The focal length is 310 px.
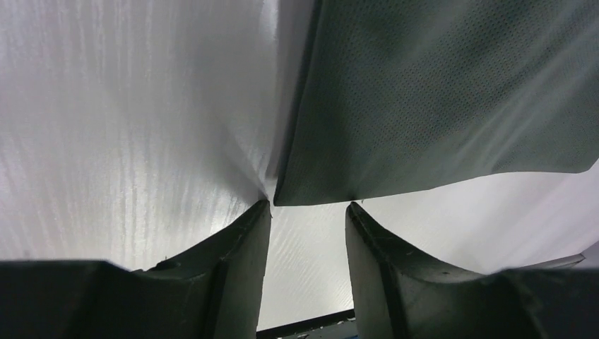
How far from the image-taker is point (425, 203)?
0.210 meters

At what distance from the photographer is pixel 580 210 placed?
375 mm

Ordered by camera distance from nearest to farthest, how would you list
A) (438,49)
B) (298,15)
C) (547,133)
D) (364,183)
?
(298,15), (438,49), (364,183), (547,133)

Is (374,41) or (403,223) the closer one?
(374,41)

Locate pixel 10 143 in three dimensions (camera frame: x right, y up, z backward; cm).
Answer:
(-8.7, 0.8, -8.9)

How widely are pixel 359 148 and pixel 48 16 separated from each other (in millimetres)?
112

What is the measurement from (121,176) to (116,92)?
0.113 ft

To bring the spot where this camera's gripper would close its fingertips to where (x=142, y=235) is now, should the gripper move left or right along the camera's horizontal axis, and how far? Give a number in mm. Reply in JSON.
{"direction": "left", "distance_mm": 72}

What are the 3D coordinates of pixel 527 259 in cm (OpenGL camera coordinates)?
(33.6, -13.6, -45.5)

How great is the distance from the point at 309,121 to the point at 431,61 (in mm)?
54

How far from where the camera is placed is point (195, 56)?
9.1cm

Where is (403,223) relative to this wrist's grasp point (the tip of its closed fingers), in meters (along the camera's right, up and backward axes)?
(0.071, -0.019, -0.069)

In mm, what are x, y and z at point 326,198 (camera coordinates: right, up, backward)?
(11, -15, -155)

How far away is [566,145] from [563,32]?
0.113 m

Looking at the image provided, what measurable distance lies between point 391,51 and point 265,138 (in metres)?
0.058

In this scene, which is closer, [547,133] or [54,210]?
[54,210]

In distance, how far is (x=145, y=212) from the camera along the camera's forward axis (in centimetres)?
12.6

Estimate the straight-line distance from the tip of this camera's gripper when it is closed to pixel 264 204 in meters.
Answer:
0.021

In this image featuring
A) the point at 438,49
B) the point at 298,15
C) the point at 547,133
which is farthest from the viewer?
the point at 547,133

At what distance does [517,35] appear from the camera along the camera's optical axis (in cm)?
12.2

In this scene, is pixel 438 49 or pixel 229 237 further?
pixel 438 49

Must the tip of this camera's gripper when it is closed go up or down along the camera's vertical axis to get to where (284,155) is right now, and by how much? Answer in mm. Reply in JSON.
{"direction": "up", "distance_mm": 25}

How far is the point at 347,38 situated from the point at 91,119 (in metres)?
0.085

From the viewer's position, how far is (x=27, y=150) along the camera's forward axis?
0.092m

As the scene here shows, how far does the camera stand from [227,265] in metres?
0.078

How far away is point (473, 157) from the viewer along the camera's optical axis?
17.8cm

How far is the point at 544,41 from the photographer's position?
13.0 cm
